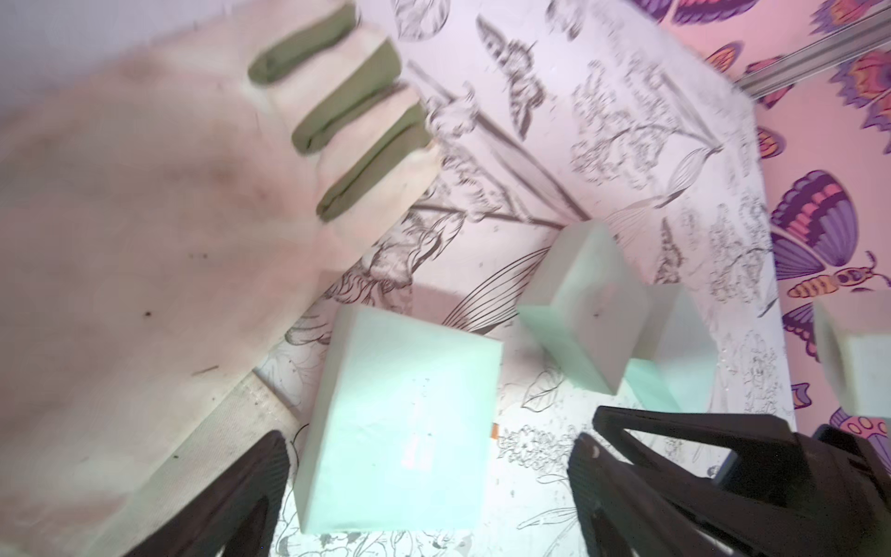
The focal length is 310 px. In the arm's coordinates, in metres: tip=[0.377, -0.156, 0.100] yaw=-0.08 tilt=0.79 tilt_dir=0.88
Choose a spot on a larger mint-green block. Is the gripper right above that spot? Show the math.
Larger mint-green block: pixel (394, 457)
Spot straight below the gripper: (370, 409)
Gap right in the image ≈ 0.012 m
Gap up in the image ≈ -0.022 m
Image right, in the arm's axes = (cos(yaw), sin(yaw)) = (cos(-0.08), sin(-0.08)) = (0.997, -0.080)
Image up, in the arm's axes = (-sin(yaw), cos(yaw)) = (0.080, 0.997)
Move = gap right × image right + gap up × image up = 0.012 × (0.997, -0.080) + (-0.022) × (0.080, 0.997) = (0.010, -0.023) m
New position = tip + move = (0.377, -0.156) + (0.010, -0.023) = (0.387, -0.179) m
Distance to move = √(0.010² + (-0.023)²) = 0.025 m
Lined up (within 0.02 m)? 0.025 ≥ 0.02, so no
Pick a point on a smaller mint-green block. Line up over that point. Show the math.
Smaller mint-green block: pixel (669, 374)
Spot straight below the gripper: (370, 409)
Gap right in the image ≈ 0.264 m
Gap up in the image ≈ -0.006 m (as if seen from straight overhead; perspective puts the point's pixel above the landing spot)
Image right, in the arm's axes = (cos(yaw), sin(yaw)) = (cos(-0.08), sin(-0.08)) = (0.997, -0.080)
Image up, in the arm's axes = (-sin(yaw), cos(yaw)) = (0.080, 0.997)
Move = gap right × image right + gap up × image up = 0.264 × (0.997, -0.080) + (-0.006) × (0.080, 0.997) = (0.263, -0.027) m
New position = tip + move = (0.377, -0.156) + (0.263, -0.027) = (0.640, -0.183) m
Distance to move = √(0.263² + (-0.027)²) = 0.264 m
Lined up to begin with (within 0.02 m)? 0.264 ≥ 0.02, so no
